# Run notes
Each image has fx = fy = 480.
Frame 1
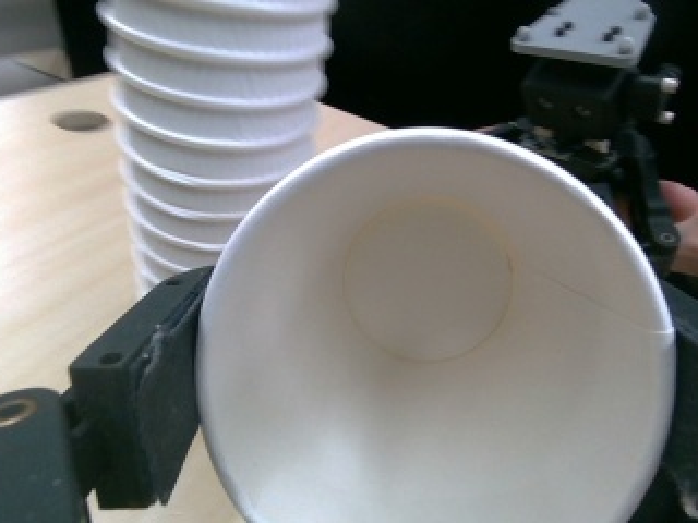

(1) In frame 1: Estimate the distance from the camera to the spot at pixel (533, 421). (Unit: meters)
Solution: 0.090 m.
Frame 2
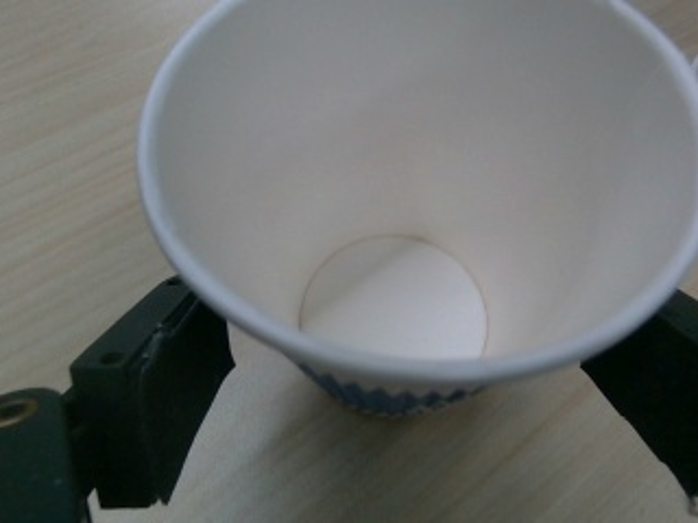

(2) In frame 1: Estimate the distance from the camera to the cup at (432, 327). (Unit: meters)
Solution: 0.111 m.
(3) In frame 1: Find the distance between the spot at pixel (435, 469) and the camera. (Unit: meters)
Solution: 0.092 m.
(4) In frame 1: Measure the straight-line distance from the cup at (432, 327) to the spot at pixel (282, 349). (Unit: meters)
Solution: 0.037 m.
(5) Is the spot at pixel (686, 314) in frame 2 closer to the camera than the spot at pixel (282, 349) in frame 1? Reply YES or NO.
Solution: YES.
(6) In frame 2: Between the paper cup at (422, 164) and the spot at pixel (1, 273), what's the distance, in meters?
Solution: 0.143 m.
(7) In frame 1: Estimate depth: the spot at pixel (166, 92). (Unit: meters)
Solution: 0.156 m.
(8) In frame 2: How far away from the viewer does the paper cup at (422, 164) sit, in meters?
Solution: 0.138 m.
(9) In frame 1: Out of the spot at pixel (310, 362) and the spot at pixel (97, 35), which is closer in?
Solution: The spot at pixel (310, 362).
